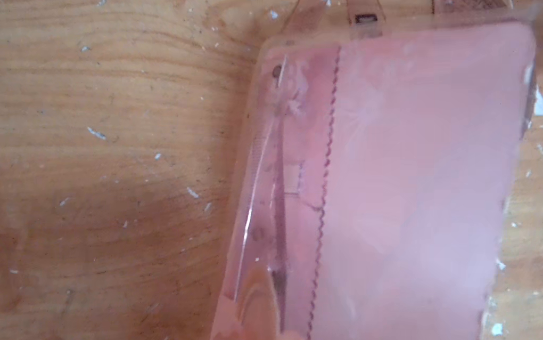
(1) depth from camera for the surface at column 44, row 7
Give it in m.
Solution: 0.141 meters
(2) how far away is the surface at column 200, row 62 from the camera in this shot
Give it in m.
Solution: 0.150 meters
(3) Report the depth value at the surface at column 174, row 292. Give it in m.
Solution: 0.125 meters
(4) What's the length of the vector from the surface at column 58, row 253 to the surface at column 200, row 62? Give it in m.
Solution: 0.086 meters
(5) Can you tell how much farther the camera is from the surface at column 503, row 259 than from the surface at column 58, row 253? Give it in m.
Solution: 0.040 meters
